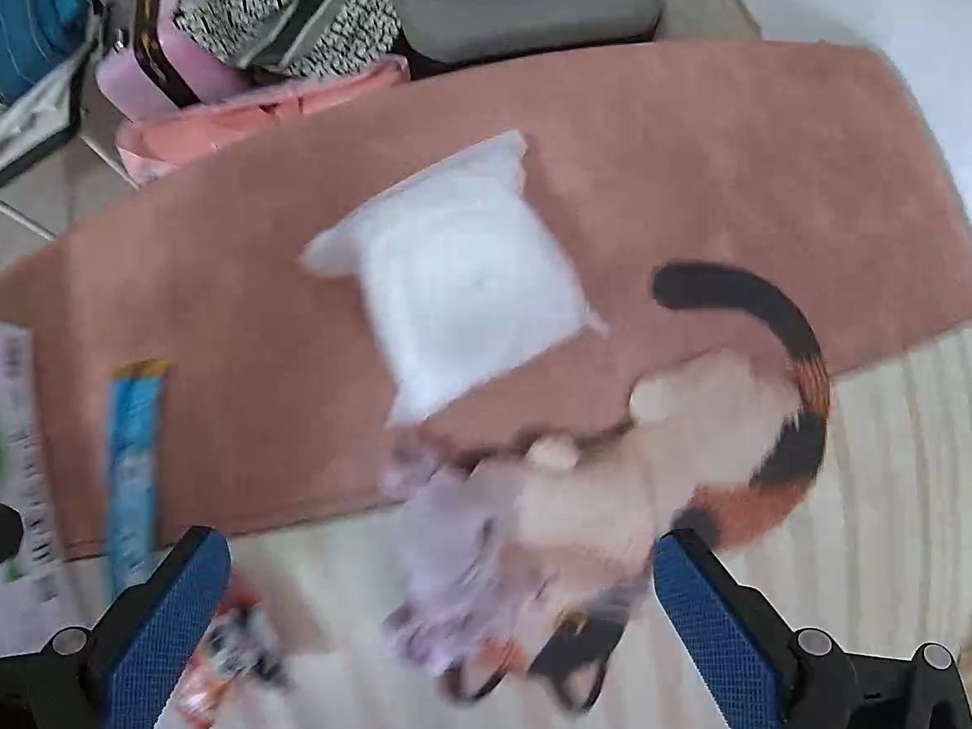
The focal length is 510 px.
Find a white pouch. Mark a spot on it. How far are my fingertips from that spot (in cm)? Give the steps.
Where the fingertips would meet: pixel (443, 524), depth ≈ 12.9 cm
White pouch: pixel (461, 285), depth ≈ 23.0 cm
Forward = object depth - fingertip depth = 23.0 - 12.9 = 10.1 cm
Right of the fingertips ≈ 0.9 cm
Down from the fingertips ≈ -8.1 cm
Total distance = √(forward² + right² + down²) = √(10.1² + 0.9² + (-8.1)²) = 13.0 cm
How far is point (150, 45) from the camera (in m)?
0.605
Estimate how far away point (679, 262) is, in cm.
27.3
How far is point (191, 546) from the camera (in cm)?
9.5
